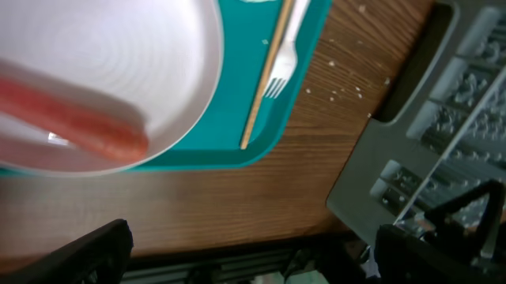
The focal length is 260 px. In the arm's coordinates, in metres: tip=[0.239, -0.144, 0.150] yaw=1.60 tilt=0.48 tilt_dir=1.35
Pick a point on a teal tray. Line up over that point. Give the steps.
Teal tray: pixel (208, 150)
Going straight down, the gripper lands at: (168, 92)
Gap right in the image ≈ 0.028 m
Gap up in the image ≈ -0.068 m
Image right, in the arm's axes = (cos(yaw), sin(yaw)) = (cos(1.60), sin(1.60)) = (-0.029, 1.000)
Image up, in the arm's axes = (-sin(yaw), cos(yaw)) = (-1.000, -0.029)
Move = gap right × image right + gap up × image up = 0.028 × (-0.029, 1.000) + (-0.068) × (-1.000, -0.029) = (0.067, 0.030) m
Target = tip + move = (0.239, -0.144) + (0.067, 0.030) = (0.306, -0.114) m
Distance to move = √(0.067² + 0.030²) = 0.073 m
Lined up before moving (within 0.02 m)? 0.073 ≥ 0.02, so no
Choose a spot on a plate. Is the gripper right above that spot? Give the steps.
Plate: pixel (123, 55)
Going straight down, the gripper lands at: (168, 92)
Gap right in the image ≈ -0.027 m
Gap up in the image ≈ 0.033 m
Image right, in the arm's axes = (cos(yaw), sin(yaw)) = (cos(1.60), sin(1.60)) = (-0.029, 1.000)
Image up, in the arm's axes = (-sin(yaw), cos(yaw)) = (-1.000, -0.029)
Move = gap right × image right + gap up × image up = -0.027 × (-0.029, 1.000) + 0.033 × (-1.000, -0.029) = (-0.032, -0.028) m
Target = tip + move = (0.239, -0.144) + (-0.032, -0.028) = (0.207, -0.172) m
Distance to move = √((-0.032)² + (-0.028)²) = 0.043 m
Lined up (within 0.02 m)? 0.043 ≥ 0.02, so no
